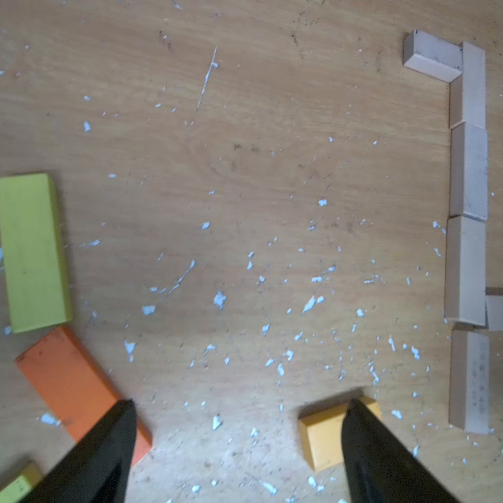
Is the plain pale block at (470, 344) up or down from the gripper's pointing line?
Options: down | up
down
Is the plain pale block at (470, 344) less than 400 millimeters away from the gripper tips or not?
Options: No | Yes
Yes
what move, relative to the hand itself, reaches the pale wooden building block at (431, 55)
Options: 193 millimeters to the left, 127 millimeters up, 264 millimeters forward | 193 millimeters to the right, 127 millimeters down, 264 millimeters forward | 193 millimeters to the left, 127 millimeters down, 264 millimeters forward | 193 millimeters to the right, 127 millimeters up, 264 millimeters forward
193 millimeters to the right, 127 millimeters up, 264 millimeters forward
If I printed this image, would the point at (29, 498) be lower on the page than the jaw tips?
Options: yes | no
yes
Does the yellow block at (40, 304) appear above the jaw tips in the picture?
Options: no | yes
yes
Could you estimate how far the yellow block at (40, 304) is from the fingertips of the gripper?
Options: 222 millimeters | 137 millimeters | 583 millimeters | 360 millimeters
137 millimeters
